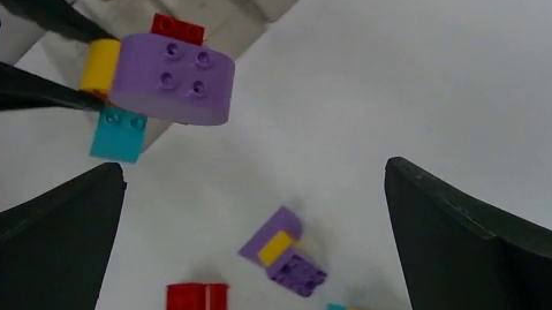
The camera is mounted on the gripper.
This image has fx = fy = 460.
If air were blown at the purple brick seen at (168,78) from the outside inward toward the photo's middle, which way would the purple brick seen at (168,78) be pushed, left or right?
=> Right.
To get the teal lego seen at (120,130) more centred, should the arm rotate the camera a bit left?
=> Yes.
For someone behind the camera facing the same way, is the purple brick seen at (168,78) on their left-hand side?
=> Yes.
Turn the image upside down: which of the teal lego seen at (120,130) or the red lego seen at (171,27) would now appear higher?
=> The teal lego.
Going from the top of the image toward the bottom, which do you get to later: the purple brick seen at (168,78) or the red lego seen at (171,27)?
=> The purple brick.
